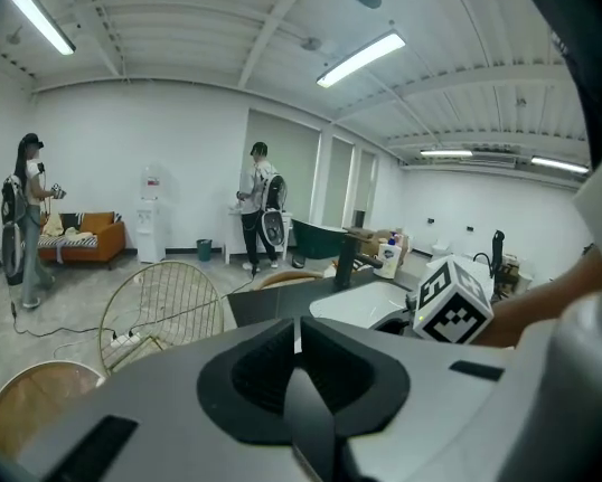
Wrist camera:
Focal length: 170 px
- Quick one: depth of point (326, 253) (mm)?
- 3040 mm
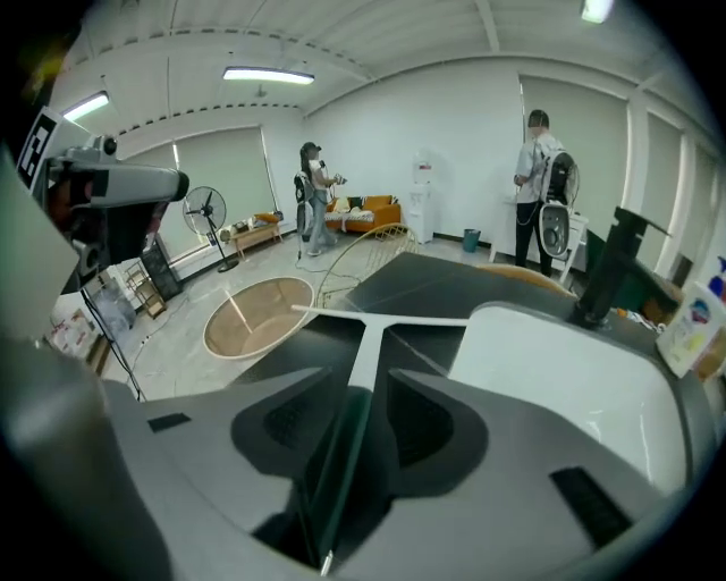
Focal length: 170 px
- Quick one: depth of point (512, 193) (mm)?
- 1575 mm
